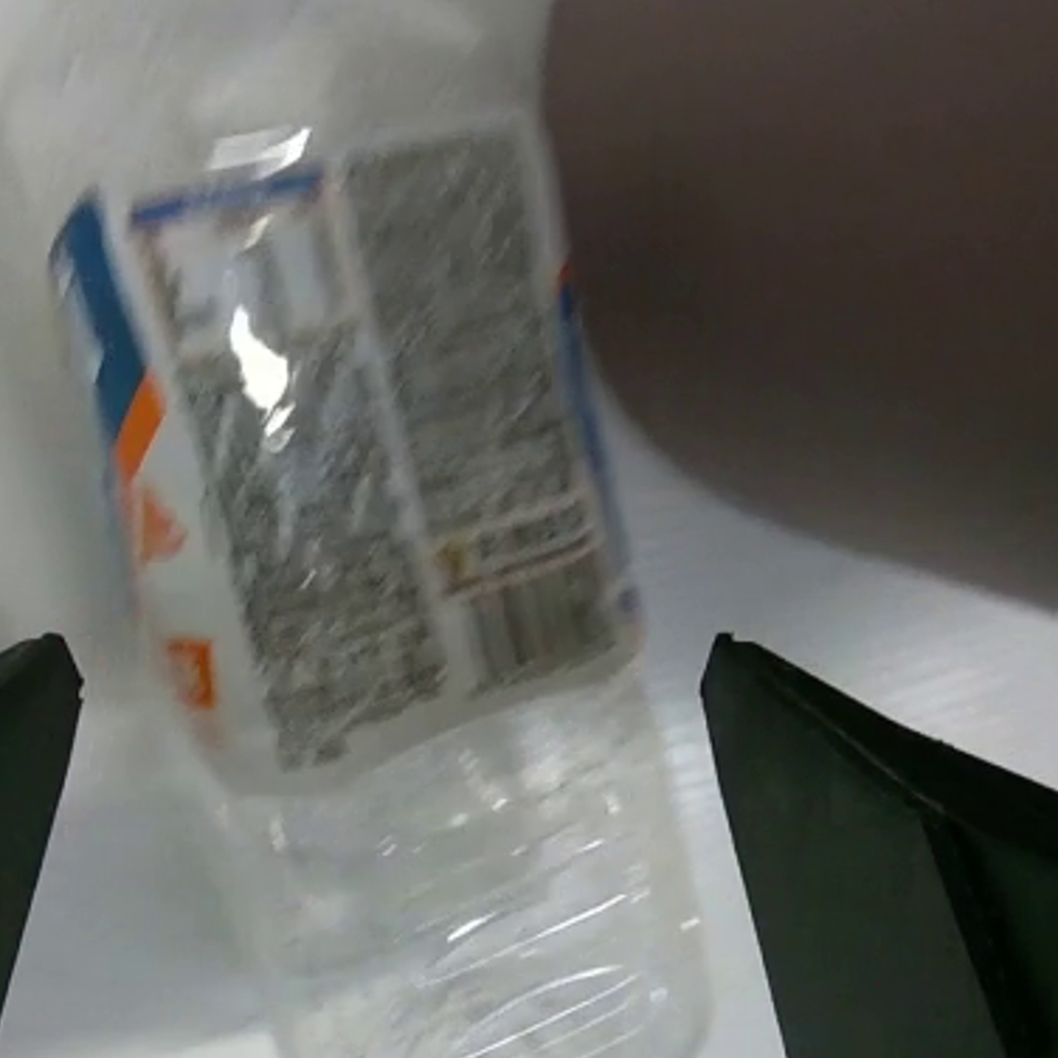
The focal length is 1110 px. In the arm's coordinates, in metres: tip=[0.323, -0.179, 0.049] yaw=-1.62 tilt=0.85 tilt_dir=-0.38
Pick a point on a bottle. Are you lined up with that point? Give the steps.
Bottle: at (285, 164)
Going straight down, the gripper lands at: (385, 667)
Offset right in the image ≈ -0.018 m
Offset up in the image ≈ 0.060 m
Image right, in the arm's axes = (cos(yaw), sin(yaw)) = (cos(-1.62), sin(-1.62)) = (-0.049, -0.999)
Image up, in the arm's axes = (-sin(yaw), cos(yaw)) = (0.999, -0.049)
Move = offset right · image right + offset up · image up = -0.018 · (-0.049, -0.999) + 0.060 · (0.999, -0.049) = (0.061, 0.015) m
New position = tip + move = (0.323, -0.179) + (0.061, 0.015) = (0.384, -0.164) m
Length of the move = √(0.061² + 0.015²) = 0.063 m
Lined up (within 0.02 m)? 0.063 ≥ 0.02, so no
